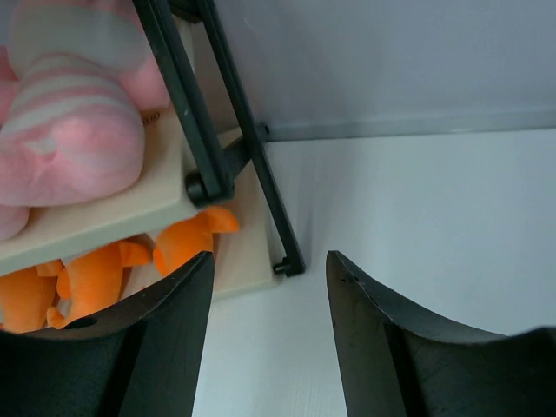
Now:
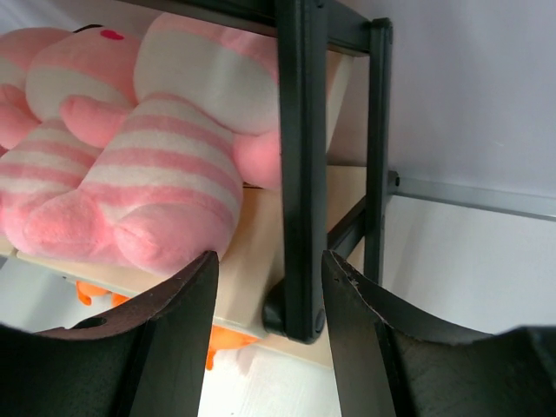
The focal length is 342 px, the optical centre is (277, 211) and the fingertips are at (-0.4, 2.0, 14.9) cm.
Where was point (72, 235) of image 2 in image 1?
[10, 167]
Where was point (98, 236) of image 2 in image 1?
[33, 166]
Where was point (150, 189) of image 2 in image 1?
[67, 114]
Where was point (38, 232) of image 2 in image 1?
out of view
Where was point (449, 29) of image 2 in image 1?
out of view
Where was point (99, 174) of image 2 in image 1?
[14, 124]
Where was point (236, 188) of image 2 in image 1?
[135, 110]
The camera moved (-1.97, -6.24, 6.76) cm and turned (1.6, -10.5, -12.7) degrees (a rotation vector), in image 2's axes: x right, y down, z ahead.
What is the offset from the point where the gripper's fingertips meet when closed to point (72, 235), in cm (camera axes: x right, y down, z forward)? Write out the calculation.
Match in image 1: (10, 167)
Lens distortion: small
With the camera's turn undone = (10, 167) rotated by (-1.6, 10.5, 12.7) degrees = (112, 136)
Parallax in y = 136 - 235 = -99 px
Pixels from centre = 136 - 211 = -75 px
Depth = (focal length * move down - pixels from centre * move ahead) / parallax = (342 * (-6.24) - (-75) * 6.76) / (-99) = (-2134.08 - (-507)) / (-99) = -1627.08 / (-99) = 16.4 cm
Right of the camera ~ -10.0 cm
Down from the camera ~ 1.2 cm
Offset = (right, down, depth) - fingertips = (-10.0, 1.2, 16.4) - (-0.4, 2.0, 14.9) = (-9.6, -0.8, 1.5) cm
Between the fingers? no
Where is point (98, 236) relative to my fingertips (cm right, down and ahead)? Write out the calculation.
Match in image 1: (33, 166)
Lens distortion: small
With the camera's turn undone = (33, 166) rotated by (-1.6, 10.5, 12.7) degrees = (131, 139)
Parallax in y = 139 - 236 = -97 px
Pixels from centre = 139 - 211 = -72 px
Depth = (focal length * move down - pixels from centre * move ahead) / parallax = (342 * (-6.24) - (-72) * 6.76) / (-97) = (-2134.08 - (-486.72)) / (-97) = -1647.36 / (-97) = 17.0 cm
Right of the camera ~ -9.1 cm
Down from the camera ~ 1.3 cm
Offset = (right, down, depth) - fingertips = (-9.1, 1.3, 17.0) - (-0.4, 2.0, 14.9) = (-8.7, -0.7, 2.1) cm
Between the fingers? no
